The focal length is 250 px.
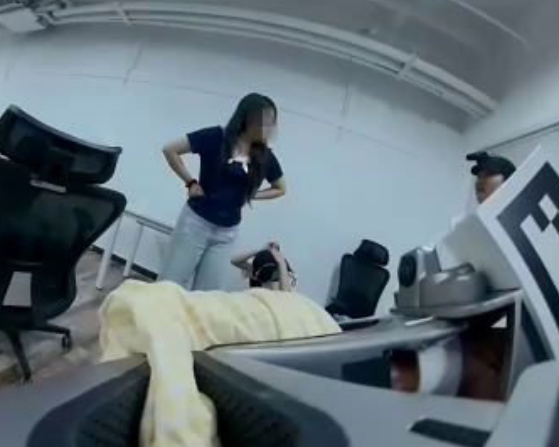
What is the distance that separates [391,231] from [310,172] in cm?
97.2

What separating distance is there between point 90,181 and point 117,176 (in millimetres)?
2209

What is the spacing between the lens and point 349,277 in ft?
7.715

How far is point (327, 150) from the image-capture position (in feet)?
8.372

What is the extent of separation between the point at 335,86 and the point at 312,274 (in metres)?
1.867

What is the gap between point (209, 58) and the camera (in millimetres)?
2439

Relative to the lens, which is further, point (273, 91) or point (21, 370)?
point (273, 91)

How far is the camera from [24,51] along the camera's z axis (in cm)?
213.3

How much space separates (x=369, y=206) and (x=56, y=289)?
8.454 ft

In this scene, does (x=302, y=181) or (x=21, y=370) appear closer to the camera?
(x=21, y=370)

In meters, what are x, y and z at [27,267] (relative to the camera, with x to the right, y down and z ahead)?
(-0.727, 0.136, 0.497)

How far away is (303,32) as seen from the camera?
2.090 metres

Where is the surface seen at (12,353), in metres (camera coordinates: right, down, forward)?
(-1.127, 0.617, 0.630)

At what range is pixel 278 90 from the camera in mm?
2506

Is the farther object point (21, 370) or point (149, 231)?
point (149, 231)

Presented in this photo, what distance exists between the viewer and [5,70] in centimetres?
209.0

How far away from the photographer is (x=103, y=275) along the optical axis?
1652 millimetres
